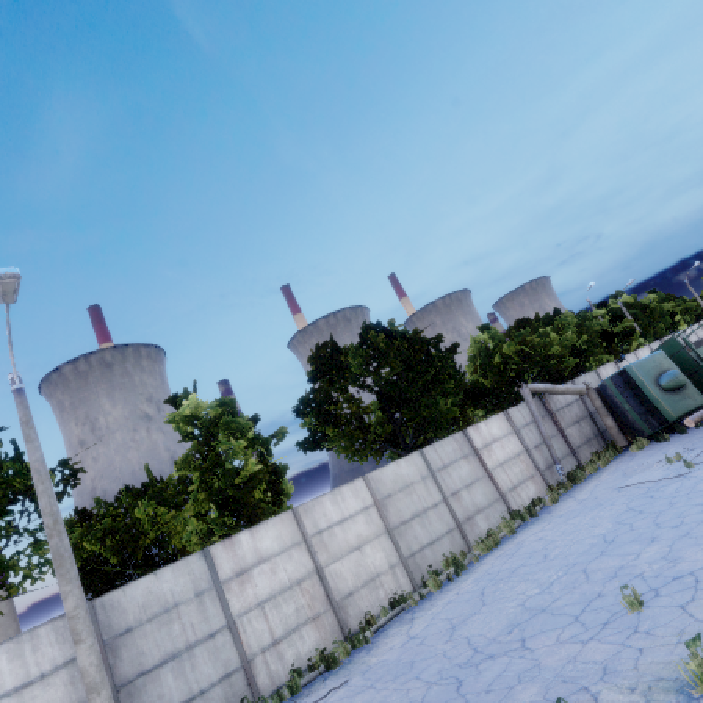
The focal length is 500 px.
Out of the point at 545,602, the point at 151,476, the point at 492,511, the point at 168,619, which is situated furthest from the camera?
the point at 492,511

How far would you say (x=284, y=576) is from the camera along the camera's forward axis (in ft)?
44.8

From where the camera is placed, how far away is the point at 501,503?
19.8 m

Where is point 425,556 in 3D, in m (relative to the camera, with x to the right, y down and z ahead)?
(2.28, 6.64, 16.61)

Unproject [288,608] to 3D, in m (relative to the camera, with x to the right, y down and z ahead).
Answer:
(-1.73, 6.83, 13.35)

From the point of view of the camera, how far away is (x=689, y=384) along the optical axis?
73.8 ft

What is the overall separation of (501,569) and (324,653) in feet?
17.3

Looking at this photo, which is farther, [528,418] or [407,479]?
[528,418]

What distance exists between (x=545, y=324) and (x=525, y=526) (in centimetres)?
1894

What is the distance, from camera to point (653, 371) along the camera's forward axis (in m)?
22.7

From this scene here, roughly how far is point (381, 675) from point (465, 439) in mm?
11149

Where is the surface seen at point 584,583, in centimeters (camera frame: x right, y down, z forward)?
(467, 473, 1080)

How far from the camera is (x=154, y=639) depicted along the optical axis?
1127cm

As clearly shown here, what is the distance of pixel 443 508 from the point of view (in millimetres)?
18012

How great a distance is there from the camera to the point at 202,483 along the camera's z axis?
1554cm

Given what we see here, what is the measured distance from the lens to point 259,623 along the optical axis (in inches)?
502

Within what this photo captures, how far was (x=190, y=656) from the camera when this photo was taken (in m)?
11.5

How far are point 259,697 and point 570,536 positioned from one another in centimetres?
907

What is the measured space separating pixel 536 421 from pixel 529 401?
950 mm

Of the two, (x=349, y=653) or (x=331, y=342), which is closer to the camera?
(x=349, y=653)

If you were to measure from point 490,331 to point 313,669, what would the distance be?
38.2m

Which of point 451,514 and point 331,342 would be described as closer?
point 451,514

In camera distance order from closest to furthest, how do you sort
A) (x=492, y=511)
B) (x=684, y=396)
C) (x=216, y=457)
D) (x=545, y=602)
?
(x=545, y=602)
(x=216, y=457)
(x=492, y=511)
(x=684, y=396)
